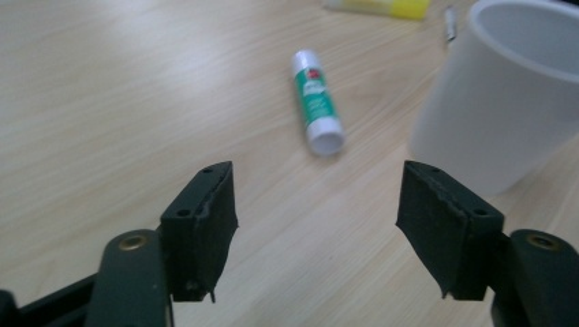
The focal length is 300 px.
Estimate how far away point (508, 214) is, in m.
0.20
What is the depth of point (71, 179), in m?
0.20
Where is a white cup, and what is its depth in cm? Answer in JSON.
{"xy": [497, 119], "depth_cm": 16.1}
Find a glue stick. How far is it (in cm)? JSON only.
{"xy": [324, 131], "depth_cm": 20.2}
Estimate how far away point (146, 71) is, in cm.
26.6
